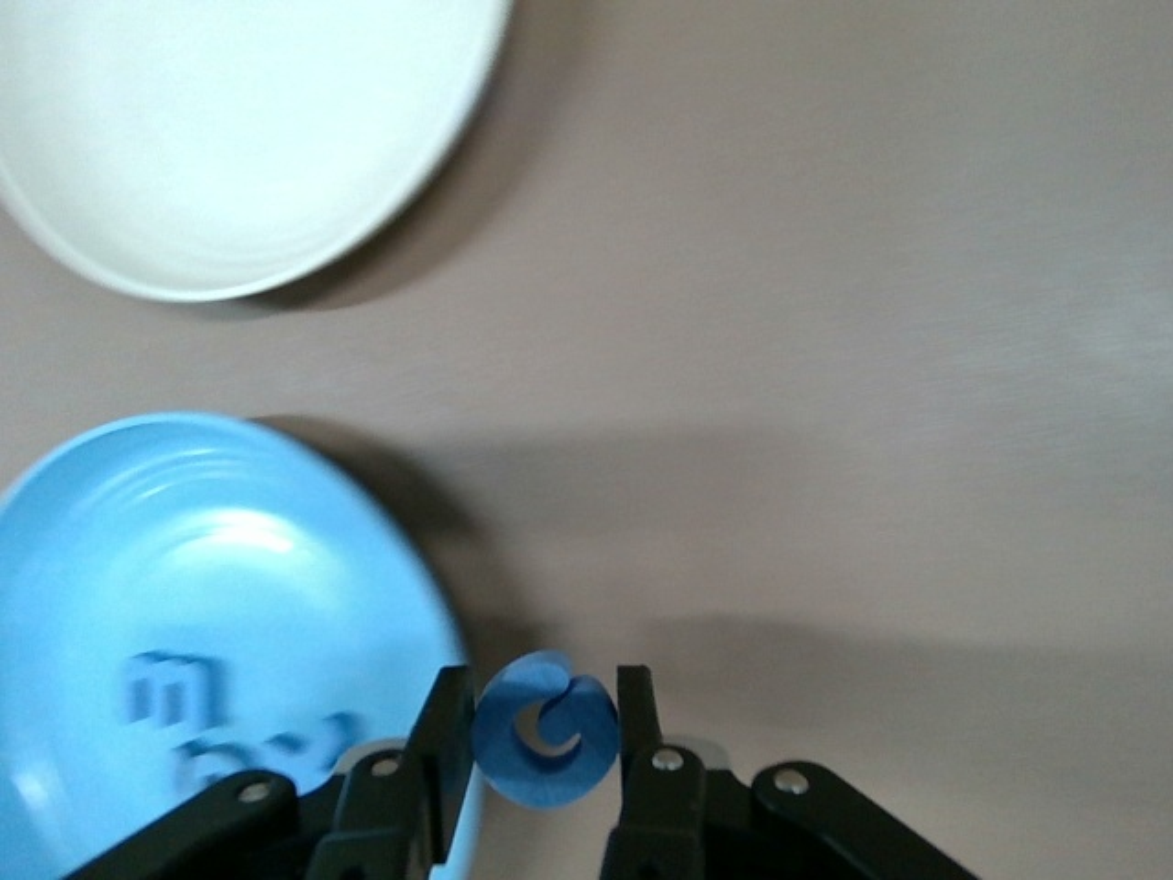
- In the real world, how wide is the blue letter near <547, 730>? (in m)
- 0.031 meters
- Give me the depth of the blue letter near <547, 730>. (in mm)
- 146 millimeters
